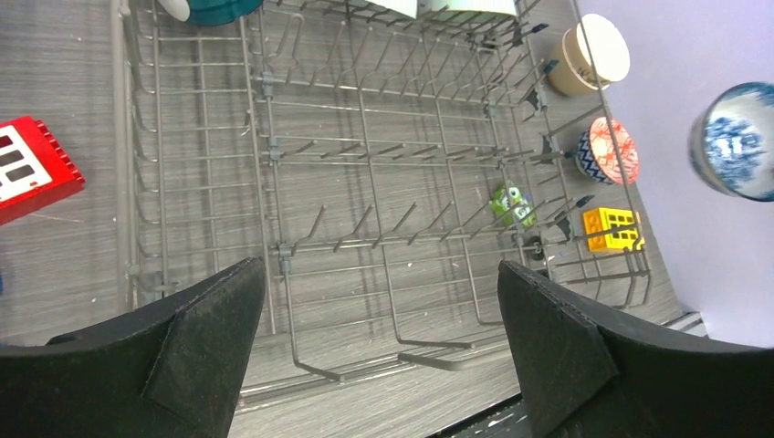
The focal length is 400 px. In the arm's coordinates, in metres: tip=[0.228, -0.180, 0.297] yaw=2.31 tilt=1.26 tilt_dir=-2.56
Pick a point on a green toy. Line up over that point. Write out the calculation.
Green toy: pixel (508, 196)
Going straight down, the gripper lands at: (256, 327)
Error right in the picture ≈ 0.313 m
Error up in the picture ≈ 0.187 m
Picture right, in the arm's axes = (cos(yaw), sin(yaw)) = (cos(2.31), sin(2.31)) = (-0.674, 0.739)
Picture up, in the arm's axes = (-sin(yaw), cos(yaw)) = (-0.739, -0.674)
Move = error right × picture right + error up × picture up = 0.313 × (-0.674, 0.739) + 0.187 × (-0.739, -0.674) = (-0.349, 0.105) m
New position = tip + move = (0.228, -0.180) + (-0.349, 0.105) = (-0.121, -0.075) m
Length of the move = √((-0.349)² + 0.105²) = 0.364 m
Lined up before moving (within 0.02 m)? 0.364 ≥ 0.02, so no
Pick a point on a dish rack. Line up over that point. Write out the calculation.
Dish rack: pixel (329, 123)
Going straight down, the gripper lands at: (256, 327)
Error right in the picture ≈ 0.056 m
Error up in the picture ≈ 0.241 m
Picture right, in the arm's axes = (cos(yaw), sin(yaw)) = (cos(2.31), sin(2.31)) = (-0.674, 0.739)
Picture up, in the arm's axes = (-sin(yaw), cos(yaw)) = (-0.739, -0.674)
Move = error right × picture right + error up × picture up = 0.056 × (-0.674, 0.739) + 0.241 × (-0.739, -0.674) = (-0.216, -0.121) m
New position = tip + move = (0.228, -0.180) + (-0.216, -0.121) = (0.012, -0.301) m
Length of the move = √((-0.216)² + (-0.121)²) = 0.248 m
Lined up before moving (within 0.02 m)? 0.248 ≥ 0.02, so no
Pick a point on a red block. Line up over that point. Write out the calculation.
Red block: pixel (41, 178)
Going straight down, the gripper lands at: (256, 327)
Error right in the picture ≈ -0.186 m
Error up in the picture ≈ 0.106 m
Picture right, in the arm's axes = (cos(yaw), sin(yaw)) = (cos(2.31), sin(2.31)) = (-0.674, 0.739)
Picture up, in the arm's axes = (-sin(yaw), cos(yaw)) = (-0.739, -0.674)
Move = error right × picture right + error up × picture up = -0.186 × (-0.674, 0.739) + 0.106 × (-0.739, -0.674) = (0.047, -0.209) m
New position = tip + move = (0.228, -0.180) + (0.047, -0.209) = (0.275, -0.389) m
Length of the move = √(0.047² + (-0.209)²) = 0.214 m
Lined up before moving (within 0.02 m)? 0.214 ≥ 0.02, so no
